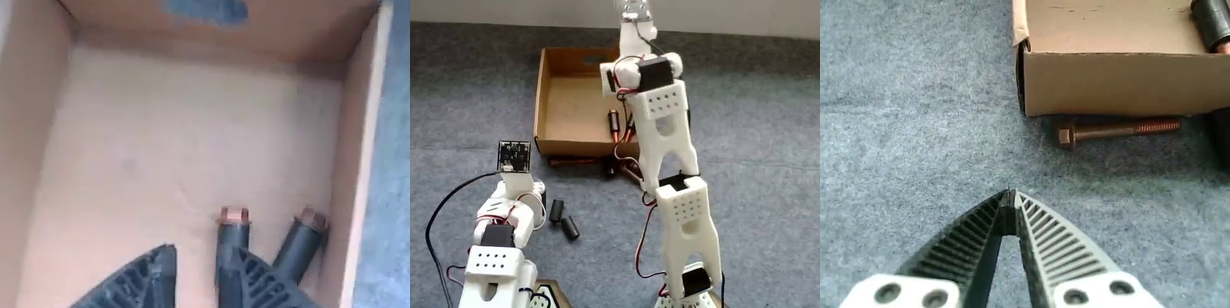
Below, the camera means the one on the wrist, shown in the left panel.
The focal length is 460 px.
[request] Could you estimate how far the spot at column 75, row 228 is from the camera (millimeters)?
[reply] 287
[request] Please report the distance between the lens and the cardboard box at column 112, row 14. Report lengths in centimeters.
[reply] 28.6
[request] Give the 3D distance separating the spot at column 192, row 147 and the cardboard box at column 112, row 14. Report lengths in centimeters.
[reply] 9.4
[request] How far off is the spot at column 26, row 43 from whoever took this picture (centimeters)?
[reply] 25.7
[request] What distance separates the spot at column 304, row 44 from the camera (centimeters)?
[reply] 27.0
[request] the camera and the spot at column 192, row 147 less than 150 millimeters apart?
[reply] no
